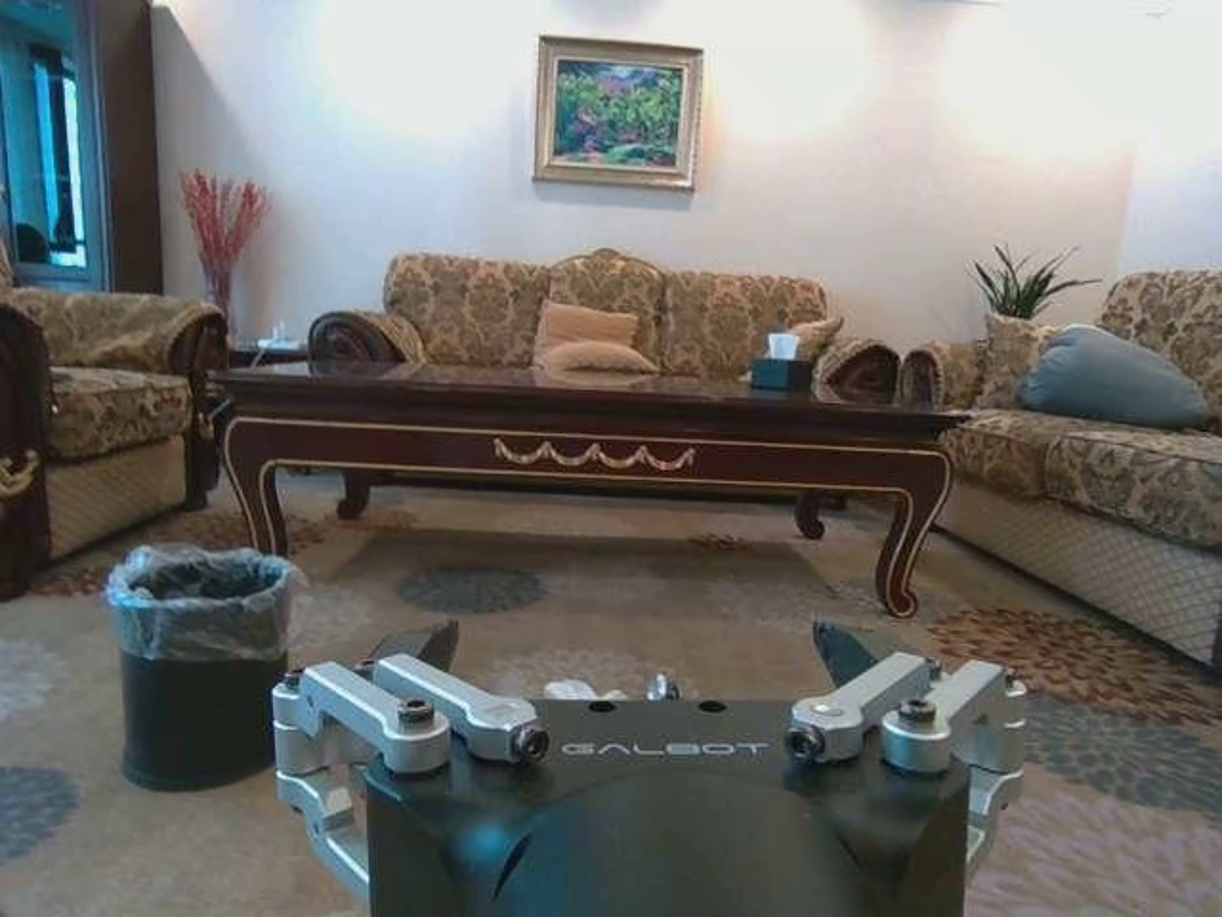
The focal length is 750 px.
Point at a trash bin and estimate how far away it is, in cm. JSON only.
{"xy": [201, 616], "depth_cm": 97.1}
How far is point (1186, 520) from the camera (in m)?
1.52
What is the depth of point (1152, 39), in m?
3.65
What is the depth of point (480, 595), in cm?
182.4
